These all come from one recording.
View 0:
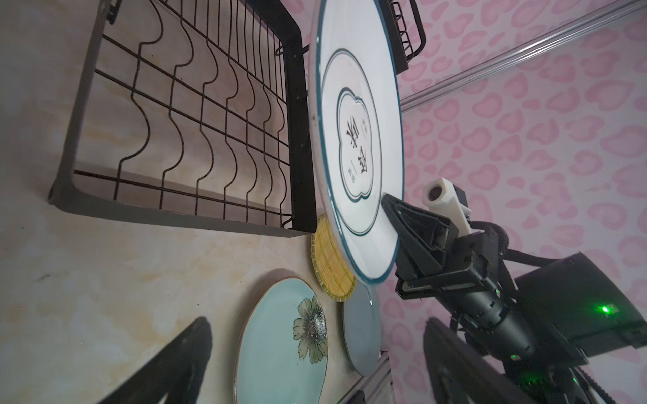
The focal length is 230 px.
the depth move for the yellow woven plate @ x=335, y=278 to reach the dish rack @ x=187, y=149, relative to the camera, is closer
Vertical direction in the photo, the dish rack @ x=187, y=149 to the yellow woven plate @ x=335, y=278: down.
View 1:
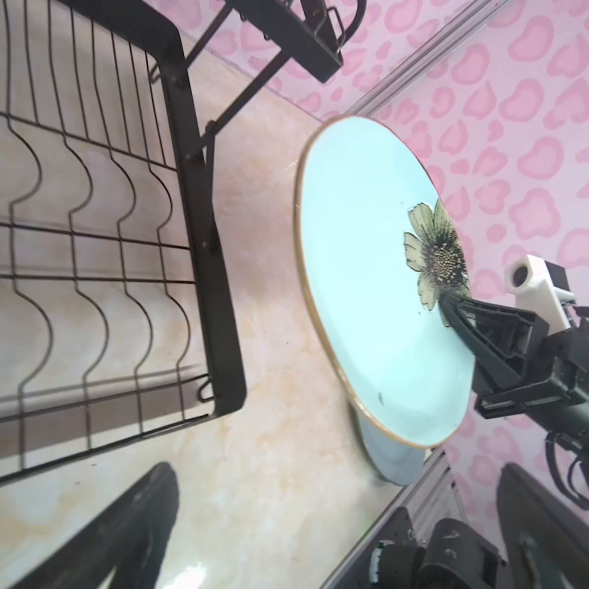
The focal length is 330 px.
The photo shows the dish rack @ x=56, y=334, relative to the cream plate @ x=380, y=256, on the left.
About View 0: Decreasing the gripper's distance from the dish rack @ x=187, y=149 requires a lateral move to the left.
